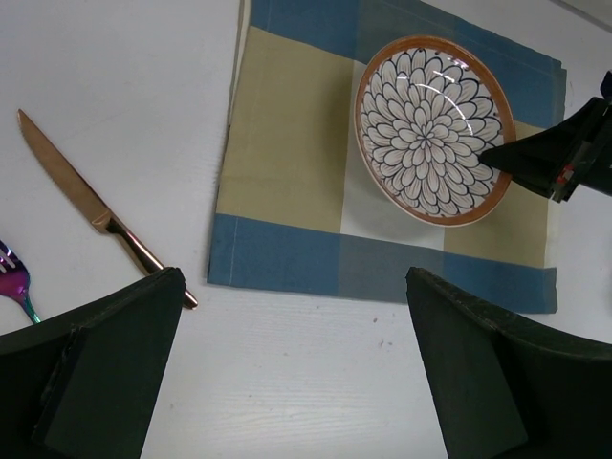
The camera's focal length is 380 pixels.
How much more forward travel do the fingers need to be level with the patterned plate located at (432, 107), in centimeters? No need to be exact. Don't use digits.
Thirty centimetres.

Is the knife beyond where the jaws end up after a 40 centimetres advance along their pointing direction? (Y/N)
N.

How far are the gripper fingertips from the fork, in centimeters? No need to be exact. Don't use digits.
Twenty-seven centimetres.

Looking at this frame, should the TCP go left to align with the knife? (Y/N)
Y.

